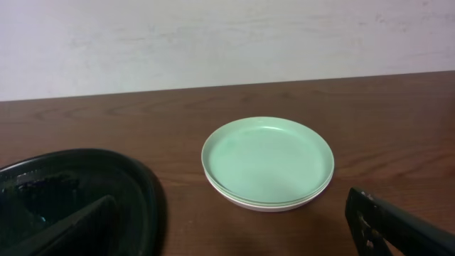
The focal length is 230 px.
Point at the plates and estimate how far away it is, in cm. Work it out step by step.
Position in the image: (268, 165)
Endpoints: (202, 164), (334, 164)
Apparent size = 334 − 202 = 132 px
True size ≈ 18.0 cm
Distance from the camera = focal length × true size ÷ apparent size = 230 × 18.0 ÷ 132 = 31.4 cm
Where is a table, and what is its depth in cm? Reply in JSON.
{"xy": [398, 113], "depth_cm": 43.2}
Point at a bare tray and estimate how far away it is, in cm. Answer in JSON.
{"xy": [136, 178], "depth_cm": 33.7}
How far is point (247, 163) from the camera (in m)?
0.350
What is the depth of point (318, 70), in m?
0.573
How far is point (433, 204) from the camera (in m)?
0.269
